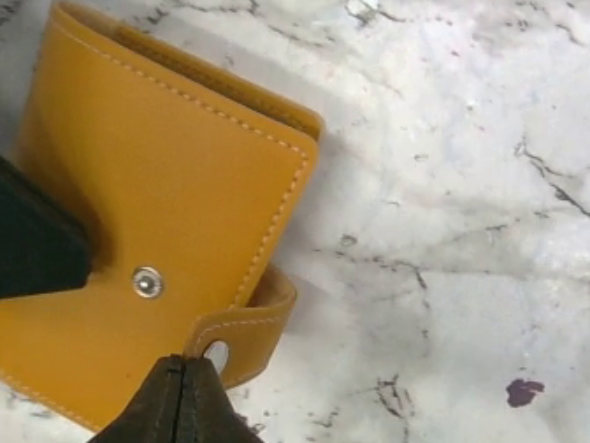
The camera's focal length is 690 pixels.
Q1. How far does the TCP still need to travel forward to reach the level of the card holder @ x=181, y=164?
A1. about 45 mm

